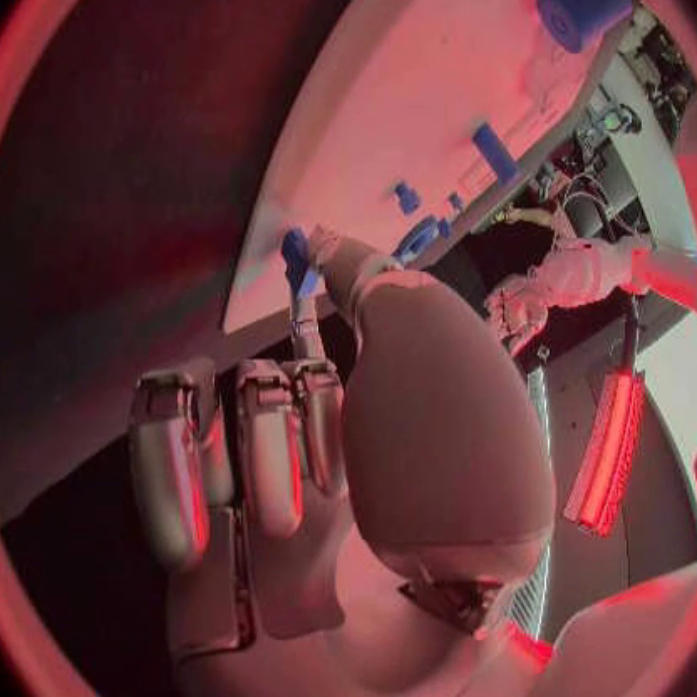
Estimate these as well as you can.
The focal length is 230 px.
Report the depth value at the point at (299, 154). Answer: ~2.9 inches
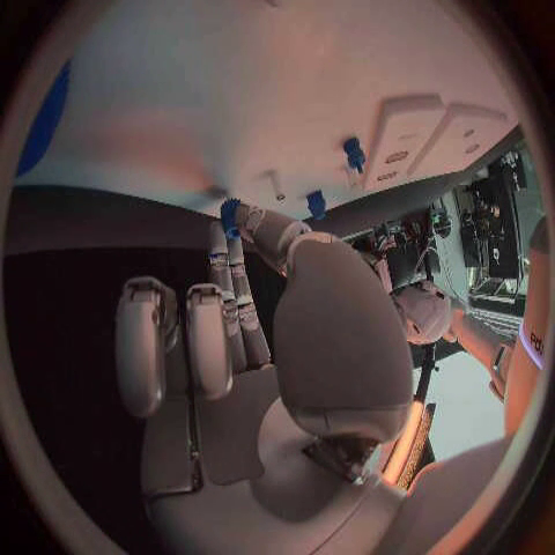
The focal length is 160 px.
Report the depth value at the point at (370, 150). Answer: ~4.0 inches
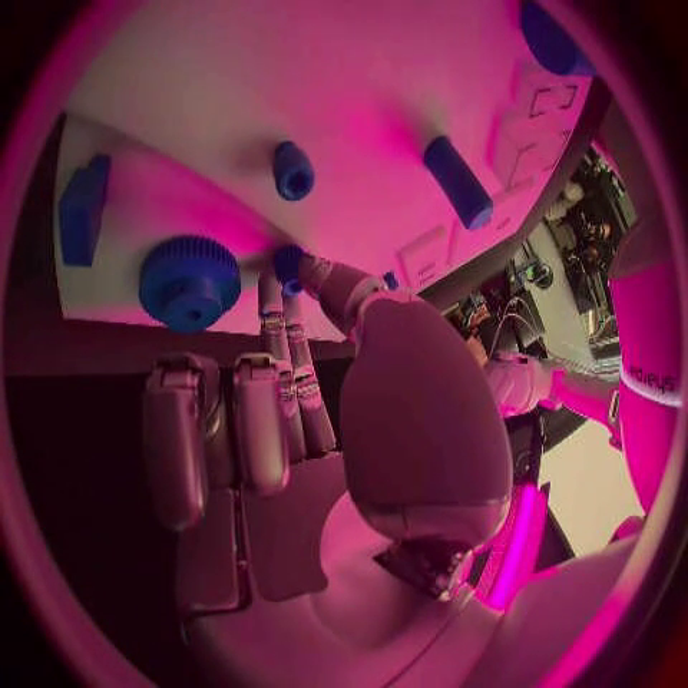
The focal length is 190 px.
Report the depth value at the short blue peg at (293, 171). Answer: ~1.9 inches
